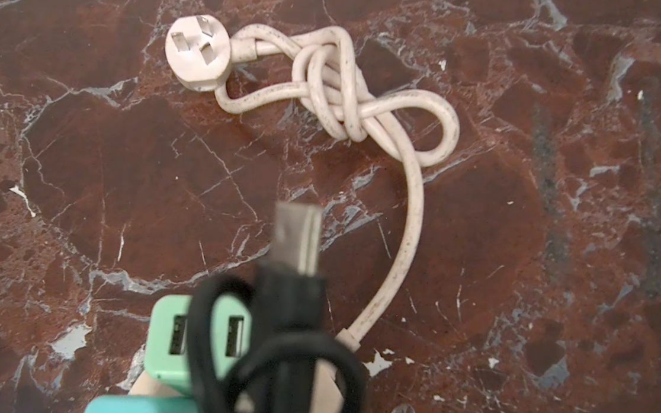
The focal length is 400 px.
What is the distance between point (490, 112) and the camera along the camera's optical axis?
0.241m

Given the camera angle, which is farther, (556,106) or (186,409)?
(556,106)

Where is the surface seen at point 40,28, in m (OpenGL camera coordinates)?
(-0.206, 0.117, -0.277)

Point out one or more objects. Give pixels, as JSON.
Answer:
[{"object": "knotted black cable", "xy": [270, 393]}]

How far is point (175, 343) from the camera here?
11.7 cm

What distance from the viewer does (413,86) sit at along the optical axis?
0.249m

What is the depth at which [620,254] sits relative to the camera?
0.680 feet

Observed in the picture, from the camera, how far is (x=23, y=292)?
199 millimetres

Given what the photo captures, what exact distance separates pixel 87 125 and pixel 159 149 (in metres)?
0.053

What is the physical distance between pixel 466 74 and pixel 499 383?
0.160 meters

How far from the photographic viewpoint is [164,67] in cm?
26.0

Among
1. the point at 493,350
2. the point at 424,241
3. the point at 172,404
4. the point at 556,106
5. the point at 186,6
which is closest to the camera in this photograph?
the point at 172,404

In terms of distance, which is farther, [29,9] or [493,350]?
[29,9]

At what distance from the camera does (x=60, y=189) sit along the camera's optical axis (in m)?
0.225

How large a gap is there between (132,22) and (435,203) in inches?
9.05

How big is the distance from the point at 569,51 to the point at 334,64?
14.0 centimetres

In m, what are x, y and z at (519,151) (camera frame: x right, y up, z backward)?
(0.098, 0.025, -0.231)

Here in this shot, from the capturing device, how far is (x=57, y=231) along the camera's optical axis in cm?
21.4
